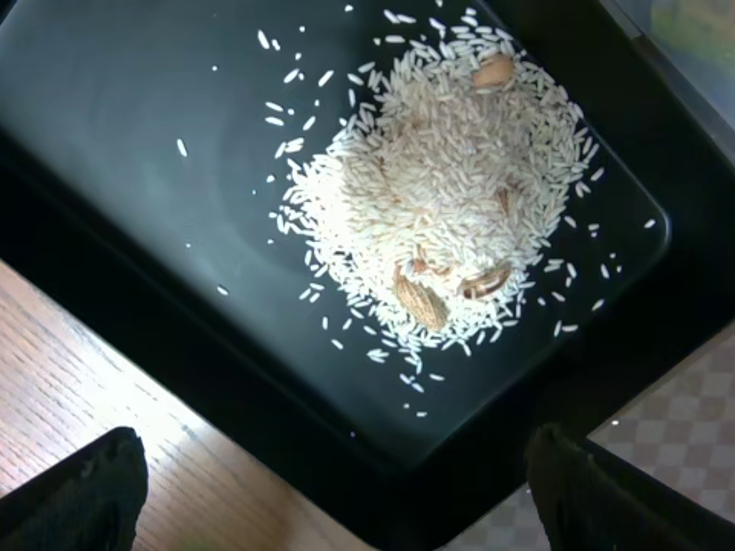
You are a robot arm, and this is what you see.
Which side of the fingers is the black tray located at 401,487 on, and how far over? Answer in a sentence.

In the left-right direction, the black tray located at 401,487 is displaced from the claw by 3.3 centimeters right.

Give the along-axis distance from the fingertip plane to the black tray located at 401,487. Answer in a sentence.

Measured along the approach axis, the fingertips are short of the black tray located at 401,487 by 9.4 centimeters.

